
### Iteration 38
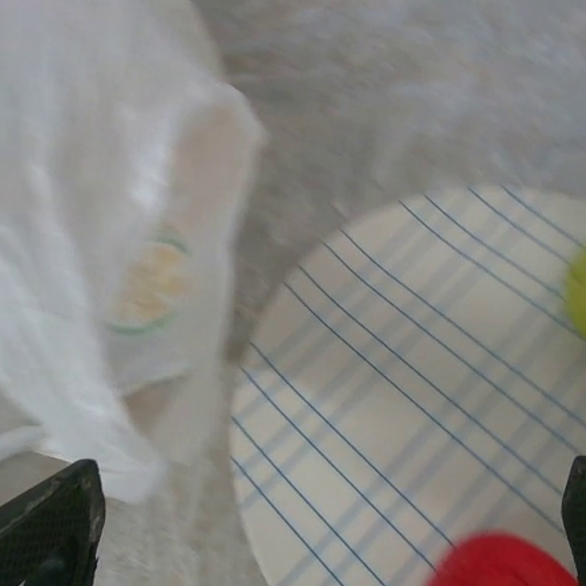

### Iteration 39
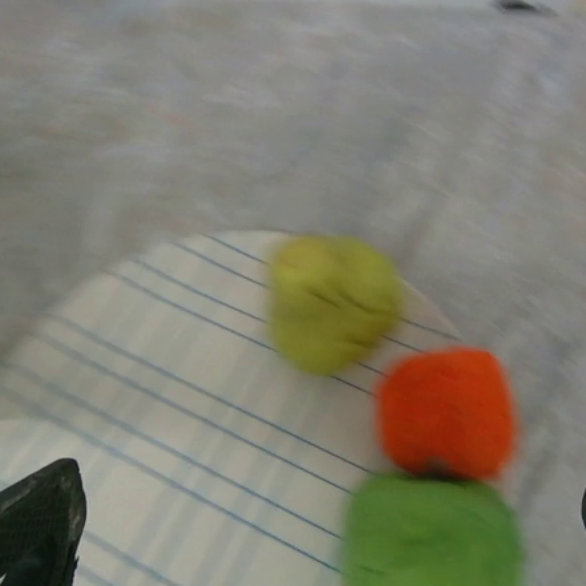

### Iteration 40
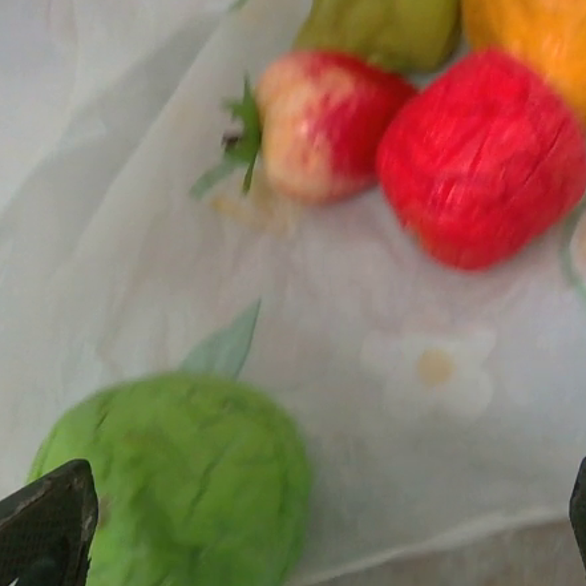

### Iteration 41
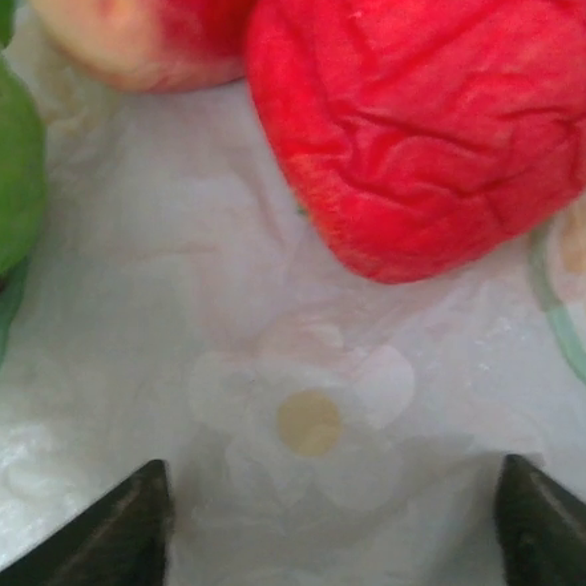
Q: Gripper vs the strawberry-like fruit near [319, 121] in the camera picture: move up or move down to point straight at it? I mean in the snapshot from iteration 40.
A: up
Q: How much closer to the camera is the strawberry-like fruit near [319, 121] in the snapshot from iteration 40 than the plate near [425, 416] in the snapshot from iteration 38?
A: 6.7 centimeters
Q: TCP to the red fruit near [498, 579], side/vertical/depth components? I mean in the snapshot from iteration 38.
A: 5.4 centimeters to the right; 8.2 centimeters down; 4.1 centimeters forward
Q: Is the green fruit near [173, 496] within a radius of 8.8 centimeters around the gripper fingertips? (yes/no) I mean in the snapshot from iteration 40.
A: yes
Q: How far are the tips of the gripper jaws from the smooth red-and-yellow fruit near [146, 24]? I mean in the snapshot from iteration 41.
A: approx. 8.9 centimeters
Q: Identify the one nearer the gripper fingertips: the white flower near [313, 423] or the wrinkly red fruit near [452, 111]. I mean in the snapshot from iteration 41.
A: the white flower
